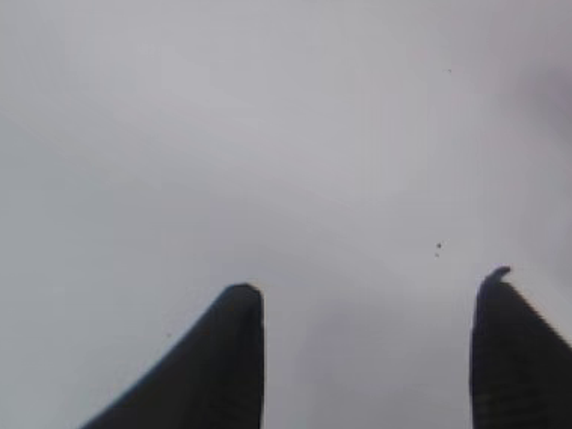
Seen from the camera, pixel (553, 172) lies at a depth of 11 in.
A string stretched from pixel (123, 209) to pixel (49, 165) would measure 1 in.
Pixel (216, 157) lies at roughly 11 in from the camera.
The picture puts pixel (123, 209) at a depth of 11 in.
Pixel (49, 165) sits 11 in from the camera.
As far as I can tell, pixel (74, 130) is 11 in from the camera.
